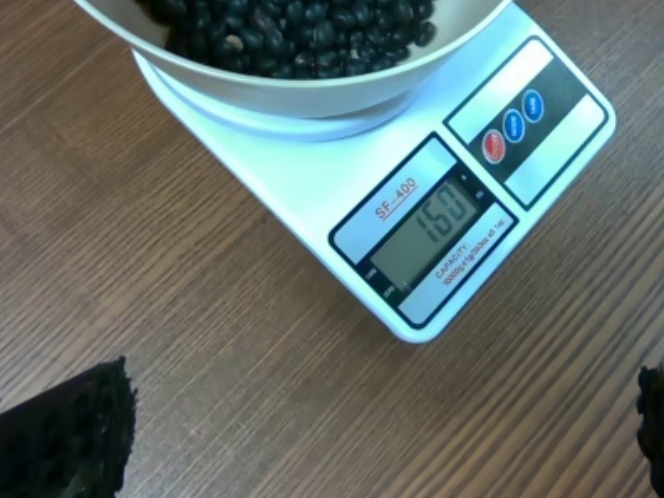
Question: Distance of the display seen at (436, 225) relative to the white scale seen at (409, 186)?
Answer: The straight-line distance between the white scale seen at (409, 186) and the display seen at (436, 225) is 2.0 centimeters.

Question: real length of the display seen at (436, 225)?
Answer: The longest measurement of the display seen at (436, 225) is around 5.1 centimeters.

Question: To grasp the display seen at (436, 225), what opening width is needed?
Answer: The width of the display seen at (436, 225) is 2.0 centimeters.

